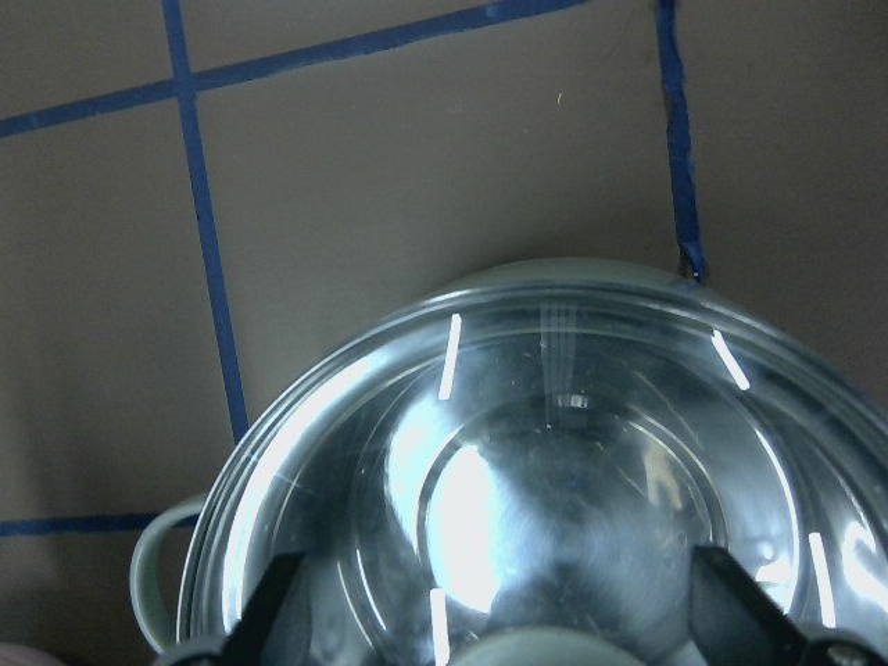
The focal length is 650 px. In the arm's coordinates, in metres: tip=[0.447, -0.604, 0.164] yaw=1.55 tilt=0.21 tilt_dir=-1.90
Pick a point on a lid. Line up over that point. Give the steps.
Lid: at (516, 457)
Spot straight below the gripper: (533, 449)
Offset right in the image ≈ -0.008 m
Offset up in the image ≈ -0.004 m
Image right, in the arm's axes = (cos(yaw), sin(yaw)) = (cos(1.55), sin(1.55)) = (0.021, 1.000)
Image up, in the arm's axes = (-sin(yaw), cos(yaw)) = (-1.000, 0.021)
Move = offset right × image right + offset up × image up = -0.008 × (0.021, 1.000) + (-0.004) × (-1.000, 0.021) = (0.004, -0.008) m
Goal = tip + move = (0.447, -0.604) + (0.004, -0.008) = (0.451, -0.612) m
Distance to move = √(0.004² + (-0.008)²) = 0.009 m
Lined up before the move (within 0.02 m)? 0.009 < 0.02, so yes
